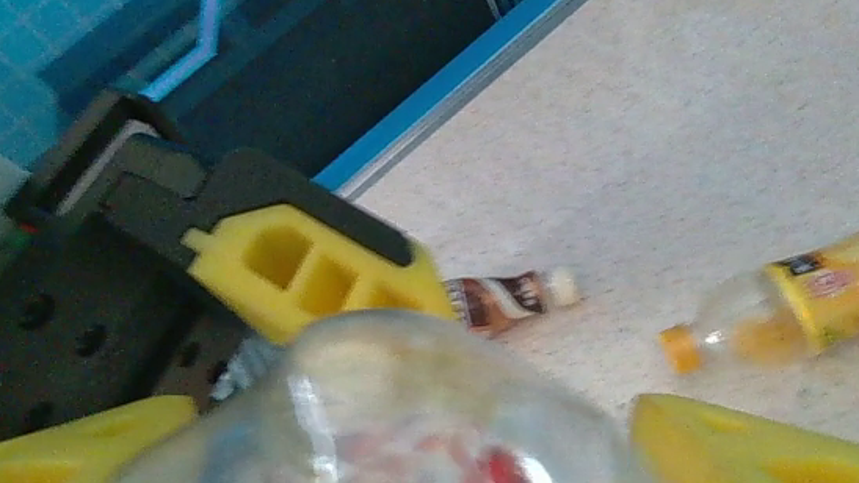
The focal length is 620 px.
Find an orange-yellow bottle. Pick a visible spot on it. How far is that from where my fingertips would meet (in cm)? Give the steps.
Where the fingertips would meet: at (412, 425), depth ≈ 9.3 cm
Orange-yellow bottle: at (775, 315), depth ≈ 37.9 cm
Forward = object depth - fingertip depth = 37.9 - 9.3 = 28.6 cm
Right of the fingertips ≈ 23.0 cm
Down from the fingertips ≈ 3.9 cm
Total distance = sqrt(forward^2 + right^2 + down^2) = sqrt(28.6^2 + 23.0^2 + 3.9^2) = 36.9 cm
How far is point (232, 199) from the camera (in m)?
0.11
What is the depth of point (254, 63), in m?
0.69
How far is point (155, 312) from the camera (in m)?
0.13
